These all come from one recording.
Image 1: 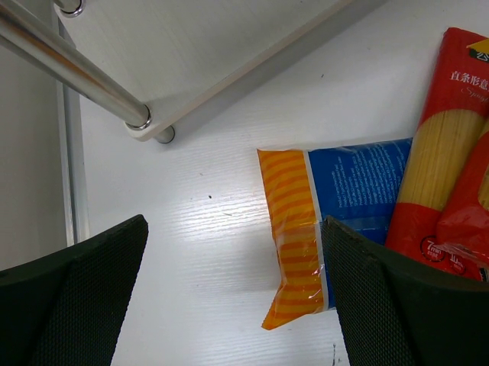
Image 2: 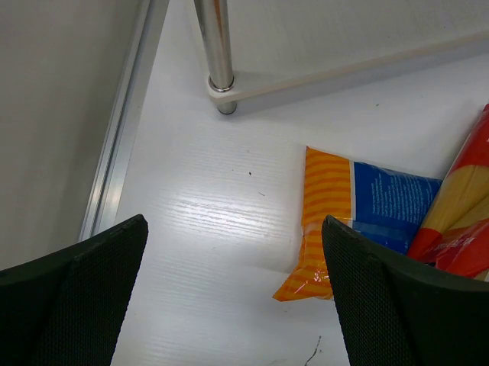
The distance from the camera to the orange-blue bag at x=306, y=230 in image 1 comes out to 271 millimeters.
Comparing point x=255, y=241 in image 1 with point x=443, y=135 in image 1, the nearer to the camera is point x=443, y=135 in image 1.
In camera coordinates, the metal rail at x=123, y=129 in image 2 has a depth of 402 millimeters.
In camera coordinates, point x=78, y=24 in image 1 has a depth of 327 millimeters.
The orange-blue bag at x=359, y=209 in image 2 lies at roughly 307 millimeters from the camera.
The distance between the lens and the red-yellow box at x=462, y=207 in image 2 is 303 millimeters.
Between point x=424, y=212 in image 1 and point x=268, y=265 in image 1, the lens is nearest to point x=424, y=212 in image 1.
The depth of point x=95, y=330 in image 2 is 97 millimeters.
